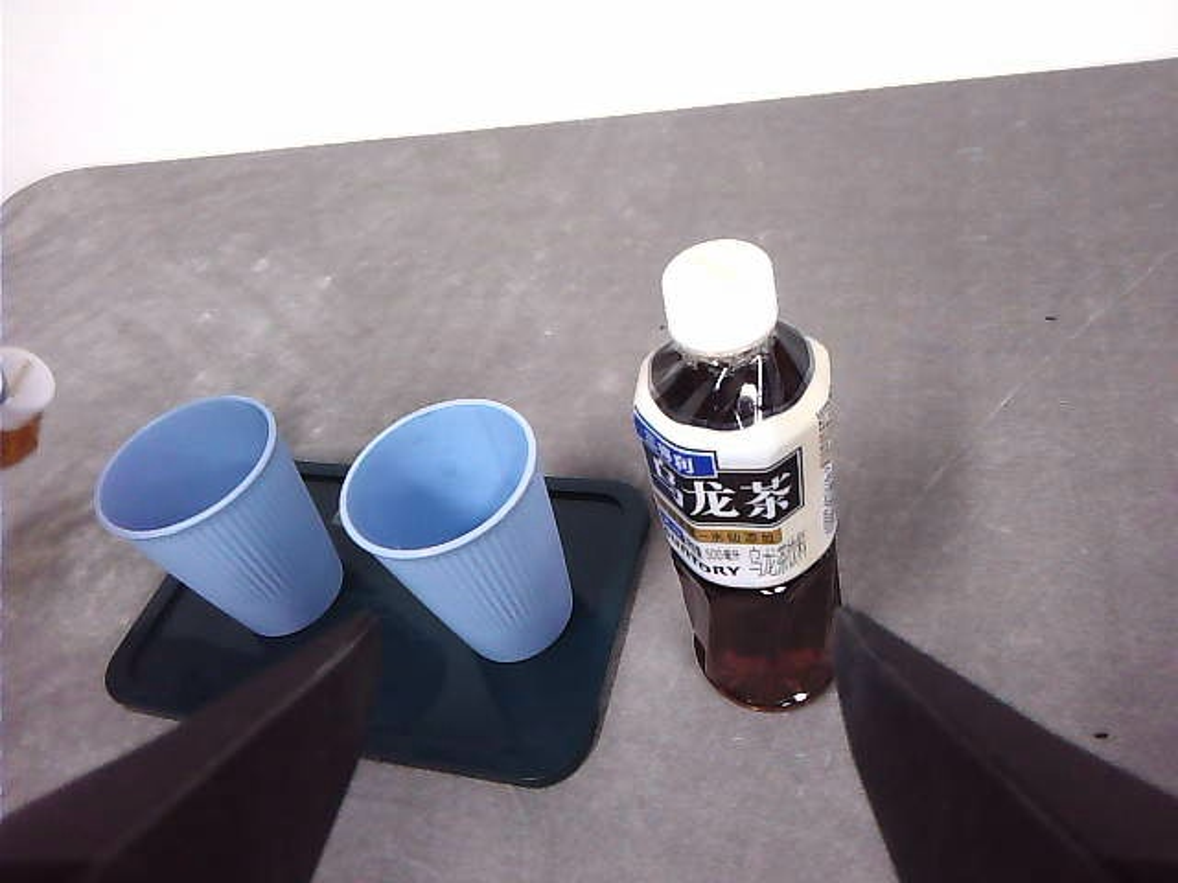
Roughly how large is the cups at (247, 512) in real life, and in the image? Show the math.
Actual span ≈ 12.1 cm
Endpoints: (136, 432), (342, 581)
Span in the image = √((342 − 136)² + (581 − 432)²) = 254 px
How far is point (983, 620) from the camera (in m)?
0.358
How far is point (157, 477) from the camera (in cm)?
39.4
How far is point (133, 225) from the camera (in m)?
0.779
